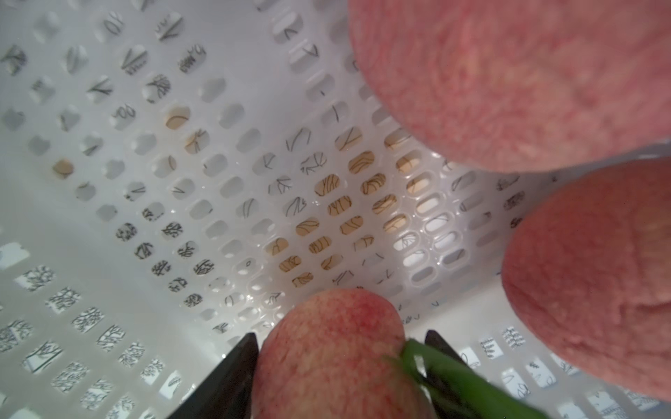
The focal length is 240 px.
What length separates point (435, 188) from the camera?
3.78 inches

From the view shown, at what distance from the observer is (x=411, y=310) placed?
0.115 m

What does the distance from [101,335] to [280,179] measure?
0.296 feet

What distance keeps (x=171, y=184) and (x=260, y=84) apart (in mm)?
50

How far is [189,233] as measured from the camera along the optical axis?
0.322 feet

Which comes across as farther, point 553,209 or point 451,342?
point 451,342

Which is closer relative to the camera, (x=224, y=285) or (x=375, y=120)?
(x=375, y=120)

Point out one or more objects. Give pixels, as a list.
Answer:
- pink peach (327, 362)

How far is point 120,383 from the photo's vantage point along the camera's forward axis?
9.1cm

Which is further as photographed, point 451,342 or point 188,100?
point 451,342

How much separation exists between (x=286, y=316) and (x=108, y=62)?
0.331 feet

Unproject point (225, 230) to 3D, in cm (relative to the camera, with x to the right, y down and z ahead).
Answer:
(-4.7, 0.7, 9.8)

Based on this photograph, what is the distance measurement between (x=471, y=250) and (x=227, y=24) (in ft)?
0.406

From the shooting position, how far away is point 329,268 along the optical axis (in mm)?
107

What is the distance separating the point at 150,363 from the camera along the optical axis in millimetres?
100

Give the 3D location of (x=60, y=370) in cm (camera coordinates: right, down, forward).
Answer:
(-9.6, 5.1, 8.1)

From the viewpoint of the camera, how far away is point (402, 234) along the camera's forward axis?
0.336 feet

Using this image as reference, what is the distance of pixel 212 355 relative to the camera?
118mm
